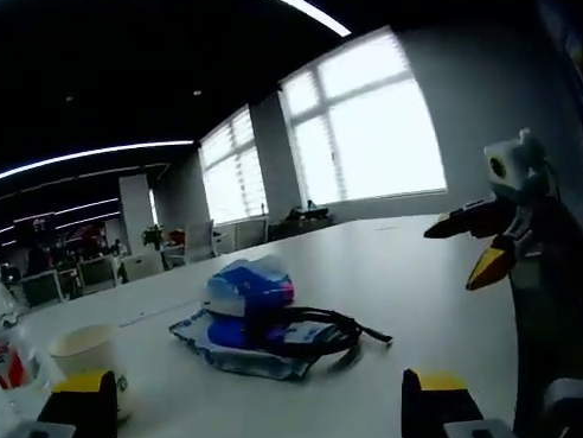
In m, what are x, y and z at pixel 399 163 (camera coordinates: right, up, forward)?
(1.022, 0.549, 2.173)

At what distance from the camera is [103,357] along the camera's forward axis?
0.137 meters

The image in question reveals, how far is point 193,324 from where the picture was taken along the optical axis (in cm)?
31.6

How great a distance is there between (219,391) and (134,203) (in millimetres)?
5365

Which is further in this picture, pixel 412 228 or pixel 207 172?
pixel 207 172

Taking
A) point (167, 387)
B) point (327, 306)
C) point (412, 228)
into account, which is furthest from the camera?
point (412, 228)

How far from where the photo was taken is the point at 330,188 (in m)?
2.756

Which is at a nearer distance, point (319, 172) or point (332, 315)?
point (332, 315)

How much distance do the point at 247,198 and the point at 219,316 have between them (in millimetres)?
3483

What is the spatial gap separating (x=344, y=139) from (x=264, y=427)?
2690mm

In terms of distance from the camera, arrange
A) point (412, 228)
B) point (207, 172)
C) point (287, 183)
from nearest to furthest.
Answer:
1. point (412, 228)
2. point (287, 183)
3. point (207, 172)

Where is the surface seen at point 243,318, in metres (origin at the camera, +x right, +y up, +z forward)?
(-0.064, -0.135, 0.317)

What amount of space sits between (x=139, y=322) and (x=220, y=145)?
407.4cm

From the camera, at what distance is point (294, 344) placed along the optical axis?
0.221 m

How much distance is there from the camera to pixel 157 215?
4929mm

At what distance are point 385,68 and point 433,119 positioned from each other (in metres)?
0.738

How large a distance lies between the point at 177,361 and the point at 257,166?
11.191ft

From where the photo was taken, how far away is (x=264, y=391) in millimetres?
192

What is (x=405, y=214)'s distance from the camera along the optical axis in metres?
2.132

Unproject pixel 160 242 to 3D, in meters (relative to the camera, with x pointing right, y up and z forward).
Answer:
(-1.761, -0.280, 3.046)

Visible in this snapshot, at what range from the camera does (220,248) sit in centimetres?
301.9

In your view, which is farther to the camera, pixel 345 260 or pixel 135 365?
pixel 345 260

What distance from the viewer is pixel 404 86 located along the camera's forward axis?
1986mm
